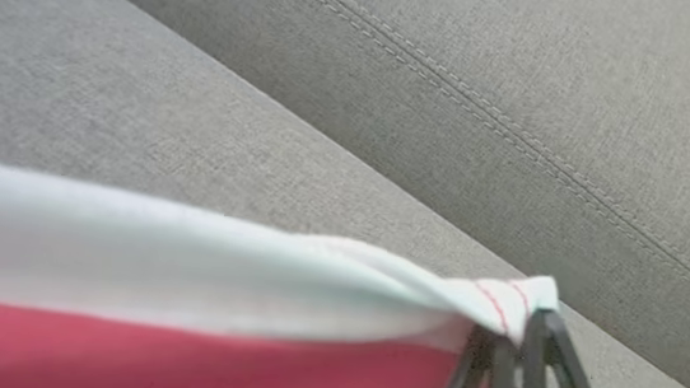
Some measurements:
How far back from the lens is the spot at pixel [312, 87] in centimetres? Roughly is fine. Say it as you would aloud. -> thirty-four centimetres
Does the spot at pixel [69, 48] lie farther from the camera than the spot at pixel [320, 36]? Write 1 for yes and 0 for no. -> 0
The spot at pixel [59, 126] or the spot at pixel [541, 183], which one's closer? -> the spot at pixel [59, 126]
I want to know how far the spot at pixel [600, 160] is from the camera. Report lengths in centimetres. Roughly is fine. Say it as you would aloud. -> thirty-two centimetres
the camera and the spot at pixel [666, 149] less than 40 centimetres apart? Write 1 for yes and 0 for no. -> 1
